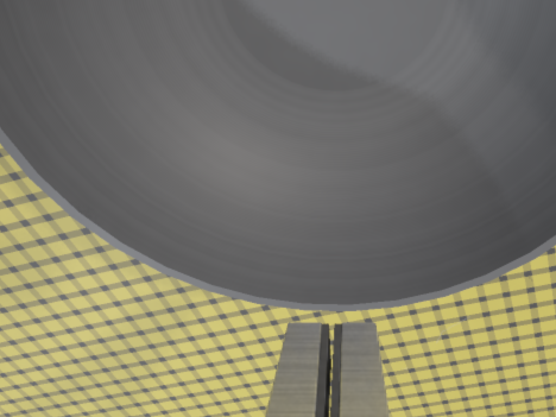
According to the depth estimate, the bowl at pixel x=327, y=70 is 173 mm from the camera.
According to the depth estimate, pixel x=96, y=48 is 159 mm from the camera.
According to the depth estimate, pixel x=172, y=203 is 175 mm from the camera.
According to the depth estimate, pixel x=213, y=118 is 180 mm from the camera.
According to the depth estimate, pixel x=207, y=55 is 173 mm from the camera.
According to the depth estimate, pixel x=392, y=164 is 180 mm from the camera.
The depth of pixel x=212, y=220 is 178 mm.
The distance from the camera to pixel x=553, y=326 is 240 mm.
